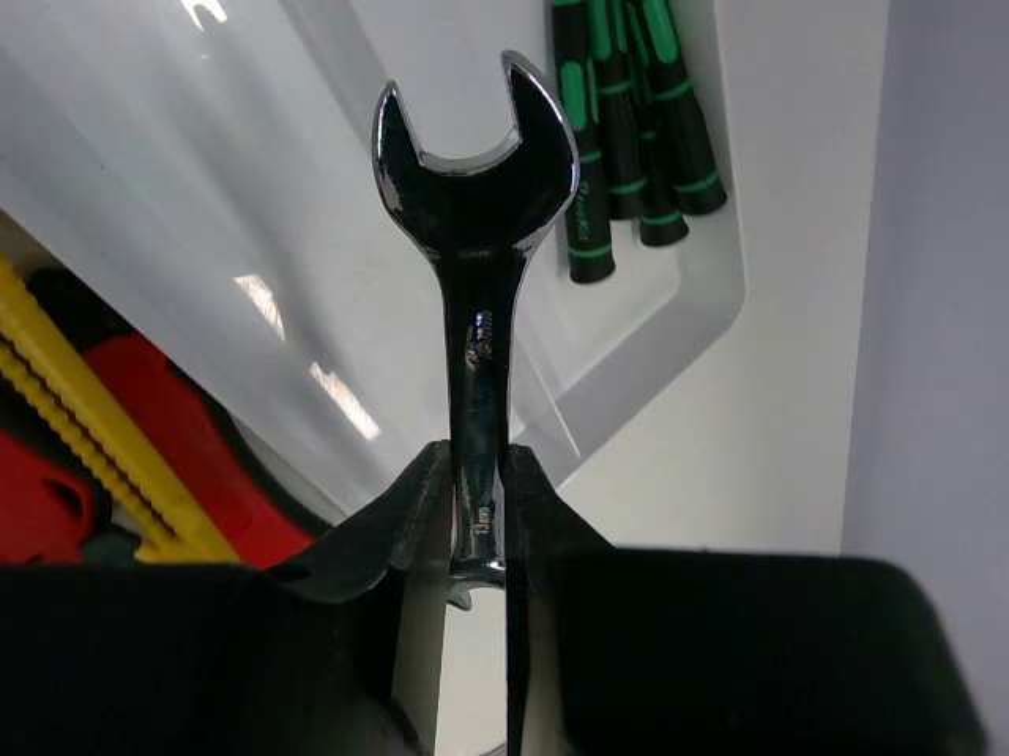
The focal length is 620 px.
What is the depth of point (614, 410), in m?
0.27
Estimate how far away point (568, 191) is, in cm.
10.0
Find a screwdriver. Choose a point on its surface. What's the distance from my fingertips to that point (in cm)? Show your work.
Where the fingertips would meet: at (475, 458), depth ≈ 14.9 cm
Screwdriver: at (699, 188), depth ≈ 22.7 cm
Ahead = object depth − fingertip depth = 22.7 − 14.9 = 7.8 cm
Right of the fingertips ≈ 8.0 cm
Down from the fingertips ≈ -9.1 cm
Total distance = √(ahead² + right² + down²) = √(7.8² + 8.0² + (-9.1)²) = 14.4 cm
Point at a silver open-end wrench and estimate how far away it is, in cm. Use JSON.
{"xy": [478, 216], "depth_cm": 10.2}
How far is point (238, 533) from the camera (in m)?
0.19
